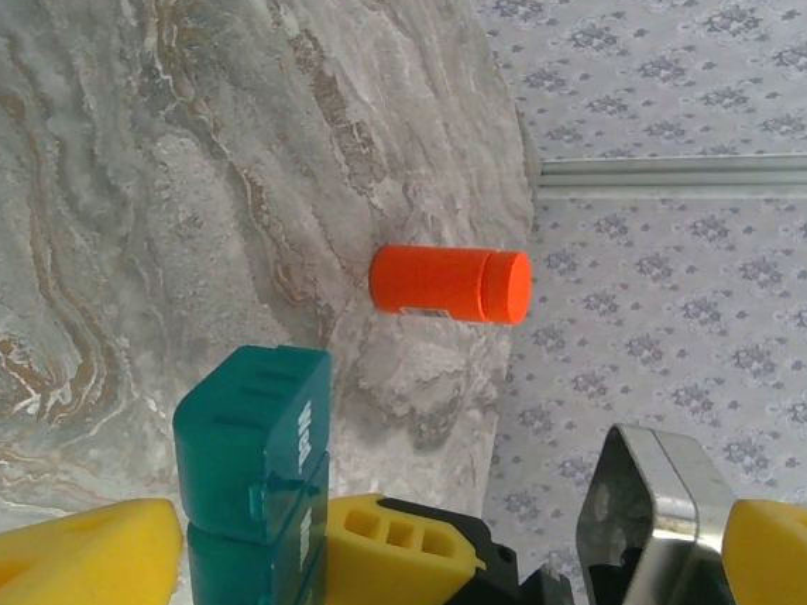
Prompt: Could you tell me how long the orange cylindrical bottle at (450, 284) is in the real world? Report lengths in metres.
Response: 0.119 metres

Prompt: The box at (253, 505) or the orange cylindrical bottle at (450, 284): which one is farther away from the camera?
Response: the orange cylindrical bottle

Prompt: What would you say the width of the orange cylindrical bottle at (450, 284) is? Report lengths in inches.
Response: 1.9 inches

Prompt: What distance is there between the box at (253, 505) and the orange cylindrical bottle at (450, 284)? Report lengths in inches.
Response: 11.4 inches

